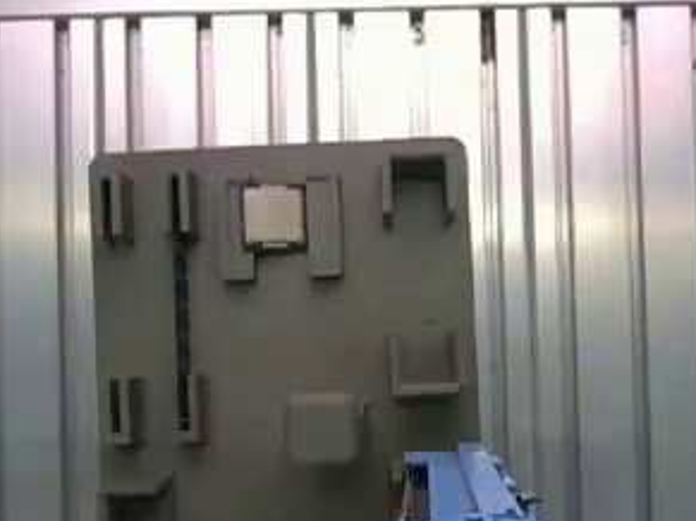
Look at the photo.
- Distance of the point at (546, 156) from the lens? Write numbers in words.
- Twenty-one inches.
- depth of the point at (39, 405)
Write numbers in words.
- Twenty-one inches.
- How far is the point at (570, 1) to the point at (249, 400)? Write numbers in words.
- Eleven inches.
- Along the viewing direction, how far away is the point at (570, 1)? Write numbers in words.
- Twenty-one inches.
- Please determine how far apart the point at (39, 405) and the point at (326, 211) are. Write numbers in words.
- Eight inches.
